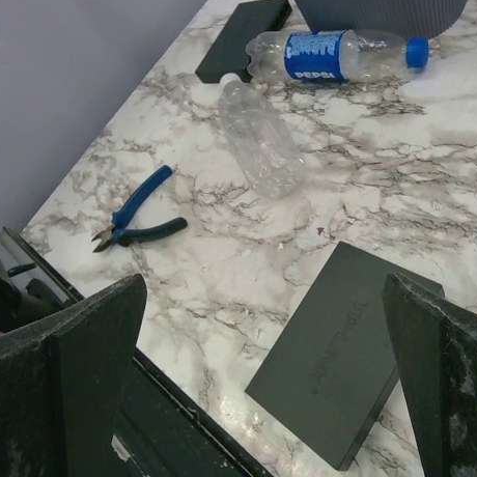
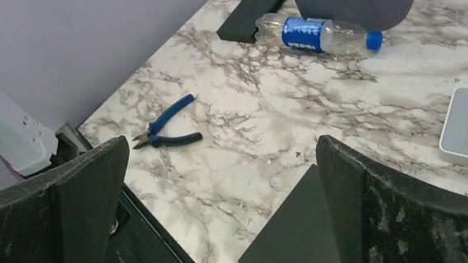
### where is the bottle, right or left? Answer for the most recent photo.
right

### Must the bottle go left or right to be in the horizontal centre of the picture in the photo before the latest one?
left

